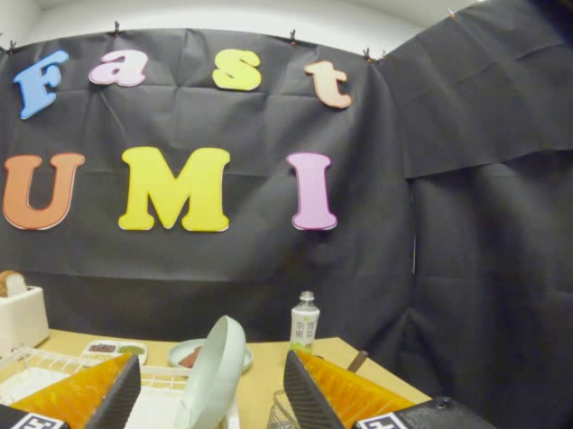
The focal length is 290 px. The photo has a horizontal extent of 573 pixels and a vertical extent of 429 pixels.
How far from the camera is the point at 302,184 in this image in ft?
3.407

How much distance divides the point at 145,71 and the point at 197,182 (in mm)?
578

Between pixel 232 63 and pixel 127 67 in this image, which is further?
pixel 232 63

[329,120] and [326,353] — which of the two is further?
[329,120]

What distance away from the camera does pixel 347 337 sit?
0.990 metres

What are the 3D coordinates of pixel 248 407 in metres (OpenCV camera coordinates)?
(-0.042, 0.384, 0.397)

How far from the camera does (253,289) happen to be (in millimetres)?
908

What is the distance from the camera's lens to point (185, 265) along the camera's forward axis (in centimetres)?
84.9

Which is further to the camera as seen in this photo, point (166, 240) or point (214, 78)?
point (214, 78)

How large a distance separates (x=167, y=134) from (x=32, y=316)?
2.557ft

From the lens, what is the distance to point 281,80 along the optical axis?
111.8 cm

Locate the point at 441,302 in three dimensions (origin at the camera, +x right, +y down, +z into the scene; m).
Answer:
(0.612, 0.347, 0.937)

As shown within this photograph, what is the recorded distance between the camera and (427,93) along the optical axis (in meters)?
1.050

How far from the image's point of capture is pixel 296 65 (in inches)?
45.89

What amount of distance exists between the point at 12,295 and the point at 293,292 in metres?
0.848

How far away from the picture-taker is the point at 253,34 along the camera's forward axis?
1.109 metres

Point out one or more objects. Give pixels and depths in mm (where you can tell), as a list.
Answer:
- white toaster [8, 319]: 349 mm
- bowl [185, 351]: 629 mm
- small tray [116, 349]
- pale green plate [212, 384]
- bottle [304, 323]: 578 mm

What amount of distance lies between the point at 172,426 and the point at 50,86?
128.2 cm
